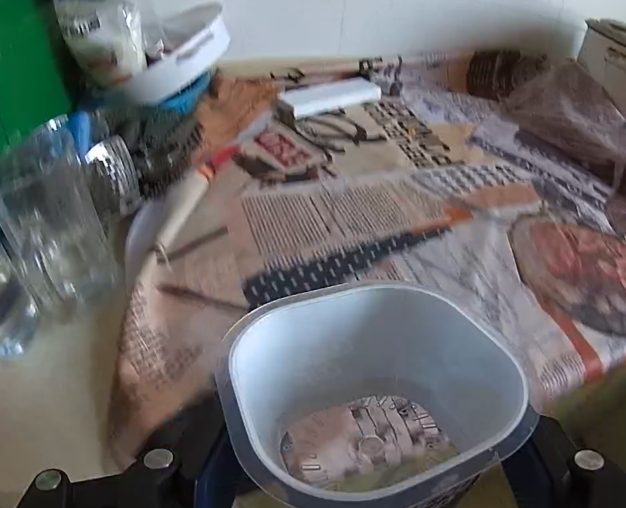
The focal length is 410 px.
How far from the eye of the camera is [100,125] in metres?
0.346

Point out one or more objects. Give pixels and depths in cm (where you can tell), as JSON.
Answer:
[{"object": "empty blue-and-white plastic tub", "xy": [374, 385]}, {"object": "white bowl", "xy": [180, 52], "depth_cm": 37.8}]

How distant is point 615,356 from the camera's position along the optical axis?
0.261 meters

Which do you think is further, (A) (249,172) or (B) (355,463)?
(A) (249,172)

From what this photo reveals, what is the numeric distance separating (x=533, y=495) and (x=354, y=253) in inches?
10.79

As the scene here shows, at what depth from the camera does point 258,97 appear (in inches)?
20.43

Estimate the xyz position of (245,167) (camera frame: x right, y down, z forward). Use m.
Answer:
(-0.071, -0.090, 0.416)

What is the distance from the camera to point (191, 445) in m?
0.080

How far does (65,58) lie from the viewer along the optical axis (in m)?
0.374

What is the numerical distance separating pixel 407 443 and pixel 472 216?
237 mm

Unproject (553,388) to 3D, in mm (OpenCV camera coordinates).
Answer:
(172, 97, 247)

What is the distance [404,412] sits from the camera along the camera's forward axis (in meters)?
0.238

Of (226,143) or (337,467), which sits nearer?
(337,467)

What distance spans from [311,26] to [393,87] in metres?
0.159

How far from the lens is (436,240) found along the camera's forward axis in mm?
349

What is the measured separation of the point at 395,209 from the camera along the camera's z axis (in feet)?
1.239

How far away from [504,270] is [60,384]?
36.5cm

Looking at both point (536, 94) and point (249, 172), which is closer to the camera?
point (249, 172)
